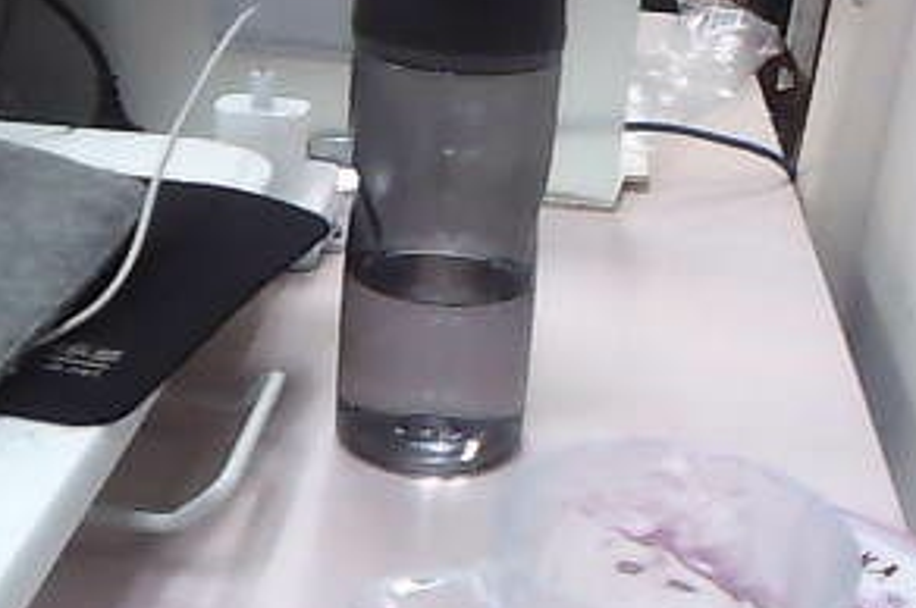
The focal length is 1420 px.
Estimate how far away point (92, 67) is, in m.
0.74
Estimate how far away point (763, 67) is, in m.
1.11
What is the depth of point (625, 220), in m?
0.77
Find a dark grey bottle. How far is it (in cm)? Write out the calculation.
Location: (459, 14)
Endpoints: (354, 154), (543, 181)
Size in pixels = √((543 - 354)² + (181 - 154)²) = 191 px
Real size ≈ 6.4 cm
Distance = focal length · real size / size in pixels = 1420 · 6.4 / 191 = 47.6 cm
